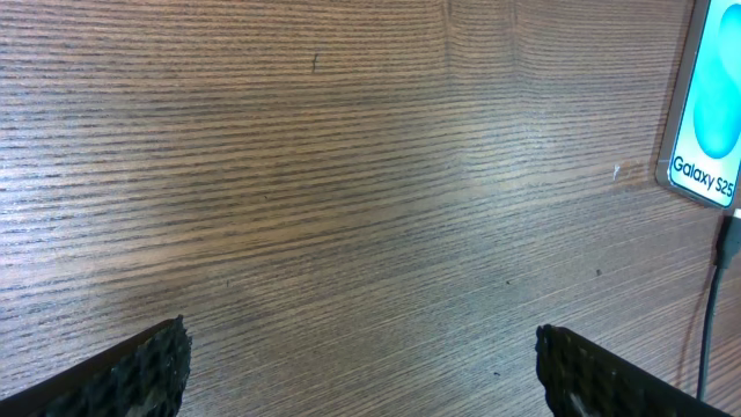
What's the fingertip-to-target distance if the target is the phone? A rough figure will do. 0.24 m
